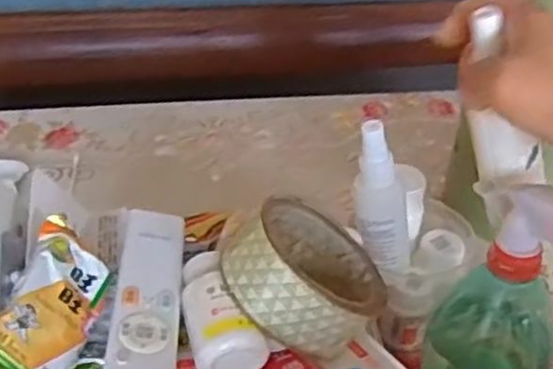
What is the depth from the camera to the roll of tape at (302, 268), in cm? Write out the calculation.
Edges: (238, 218), (357, 337)
Physical size across the view ≈ 9.7 cm
Size in the image = sqrt((357 - 238)^2 + (337 - 218)^2) = 168 px
Focal length ≈ 740 px
Depth = focal length * physical size / size in the image = 740 * 9.7 / 168 = 42.7 cm
